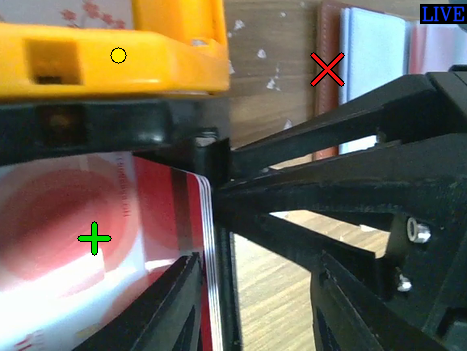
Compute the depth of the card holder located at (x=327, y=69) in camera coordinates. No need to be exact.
0.18 meters

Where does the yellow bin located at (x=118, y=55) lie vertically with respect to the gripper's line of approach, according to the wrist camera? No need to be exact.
0.06 meters up

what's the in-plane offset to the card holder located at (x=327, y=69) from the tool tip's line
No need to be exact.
0.04 meters to the right, then 0.04 meters up

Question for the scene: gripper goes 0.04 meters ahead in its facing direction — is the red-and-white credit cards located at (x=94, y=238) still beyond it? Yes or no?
No

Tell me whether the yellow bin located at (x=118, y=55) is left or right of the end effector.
Left

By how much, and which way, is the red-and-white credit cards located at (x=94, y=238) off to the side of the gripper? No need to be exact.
0.06 meters to the left

